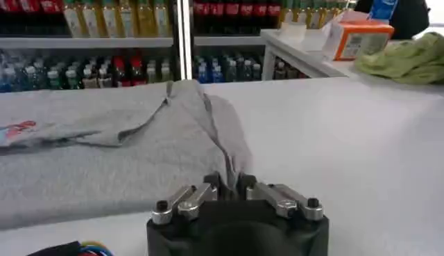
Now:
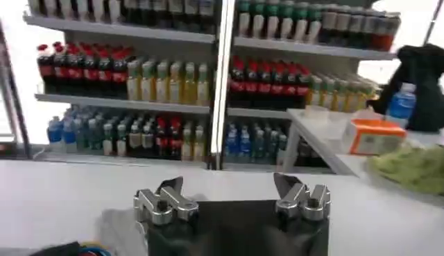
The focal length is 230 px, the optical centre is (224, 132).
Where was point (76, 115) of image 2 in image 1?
[8, 66]
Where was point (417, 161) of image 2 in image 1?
[412, 50]
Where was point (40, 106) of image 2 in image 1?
out of view
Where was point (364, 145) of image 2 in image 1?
[350, 48]
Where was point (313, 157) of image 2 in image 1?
hidden
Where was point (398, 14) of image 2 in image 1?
out of view
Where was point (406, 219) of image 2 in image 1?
[407, 105]
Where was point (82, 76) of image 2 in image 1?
out of view
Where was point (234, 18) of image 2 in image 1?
out of view
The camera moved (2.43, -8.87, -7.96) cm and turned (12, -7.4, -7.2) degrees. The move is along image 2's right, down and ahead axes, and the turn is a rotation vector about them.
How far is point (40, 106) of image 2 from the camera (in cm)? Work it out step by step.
Match in image 1: out of view, so can't triangulate
Depth by eye: about 181.8 cm
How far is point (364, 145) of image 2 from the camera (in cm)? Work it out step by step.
Match in image 1: (350, 48)
Lens distortion: small
Corrected for the turn = (350, 48) rotated by (-12, 7.4, 7.2) degrees = (392, 113)
Disparity in y = 113 - 145 = -32 px
Pixels from centre = 113 - 132 = -19 px
Depth = (focal length * move down - pixels from centre * move ahead) / disparity = (230 * (-8.87) - (-19) * (-7.96)) / (-32) = (-2040.1 - 151.24) / (-32) = -2191.34 / (-32) = 68.5 cm
